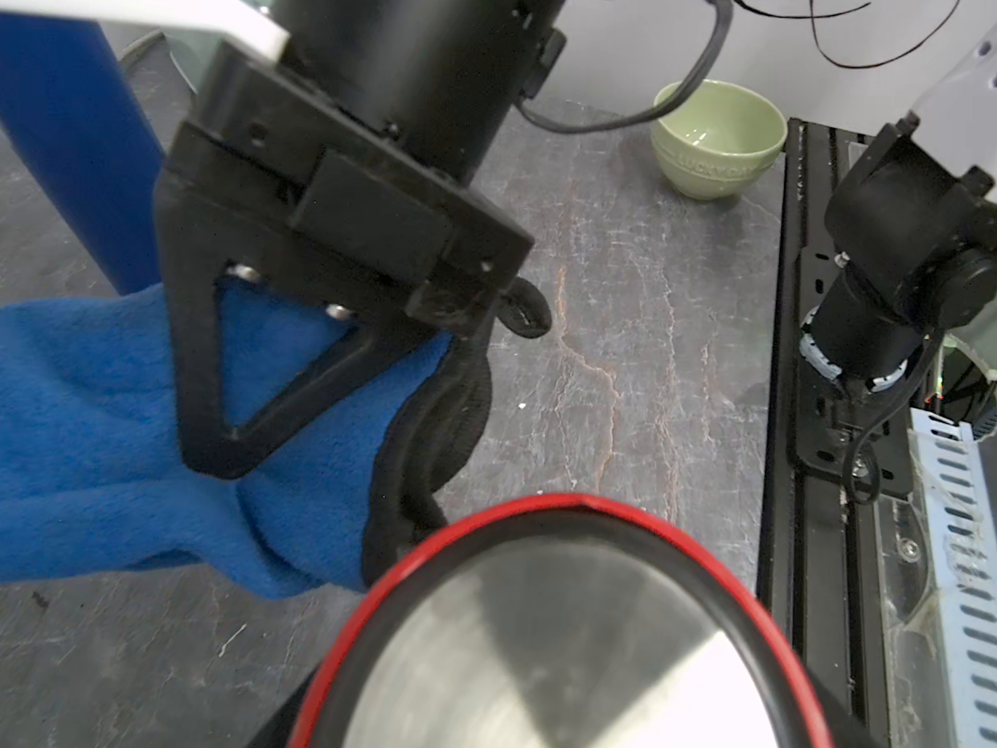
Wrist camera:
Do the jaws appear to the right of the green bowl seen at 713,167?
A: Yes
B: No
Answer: B
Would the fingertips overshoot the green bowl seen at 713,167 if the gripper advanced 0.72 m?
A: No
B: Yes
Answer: B
